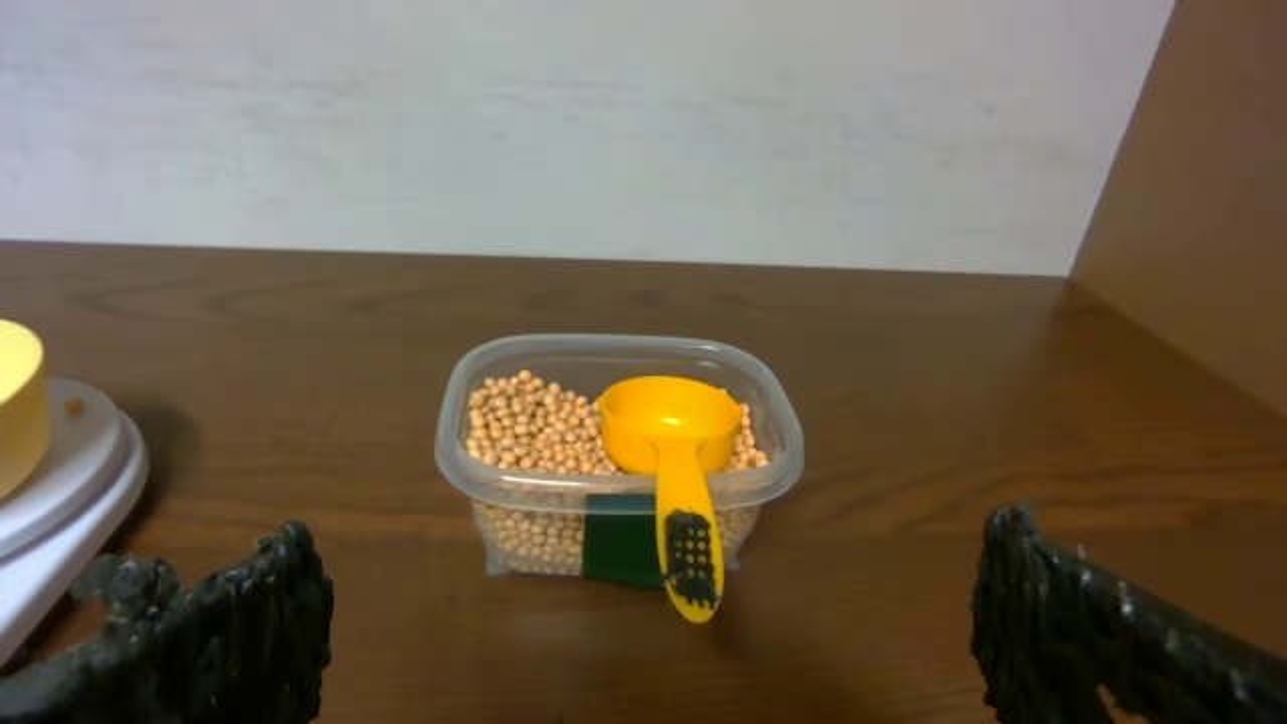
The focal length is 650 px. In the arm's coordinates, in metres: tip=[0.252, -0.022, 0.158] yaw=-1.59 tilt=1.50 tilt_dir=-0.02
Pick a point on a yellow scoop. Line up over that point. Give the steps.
Yellow scoop: pixel (672, 419)
Where the gripper would land: below the picture
Offset right in the picture: about 0.022 m
Offset up in the picture: about 0.197 m
Picture right, in the arm's axes = (cos(yaw), sin(yaw)) = (cos(-1.59), sin(-1.59)) = (-0.019, -1.000)
Picture up, in the arm's axes = (-sin(yaw), cos(yaw)) = (1.000, -0.019)
Move = offset right * picture right + offset up * picture up = 0.022 * (-0.019, -1.000) + 0.197 * (1.000, -0.019) = (0.197, -0.026) m
Goal = tip + move = (0.252, -0.022) + (0.197, -0.026) = (0.449, -0.048) m
Distance to move = sqrt(0.197^2 + (-0.026)^2) = 0.199 m
Lined up to begin with (within 0.02 m)? 0.199 >= 0.02, so no
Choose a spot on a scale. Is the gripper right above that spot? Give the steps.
Scale: pixel (73, 453)
Where the gripper would land: below the picture
Offset right in the picture: about -0.255 m
Offset up in the picture: about 0.171 m
Picture right, in the arm's axes = (cos(yaw), sin(yaw)) = (cos(-1.59), sin(-1.59)) = (-0.019, -1.000)
Picture up, in the arm's axes = (-sin(yaw), cos(yaw)) = (1.000, -0.019)
Move = offset right * picture right + offset up * picture up = -0.255 * (-0.019, -1.000) + 0.171 * (1.000, -0.019) = (0.176, 0.252) m
Goal = tip + move = (0.252, -0.022) + (0.176, 0.252) = (0.428, 0.230) m
Distance to move = sqrt(0.176^2 + 0.252^2) = 0.307 m
Lined up (within 0.02 m)? 0.307 >= 0.02, so no
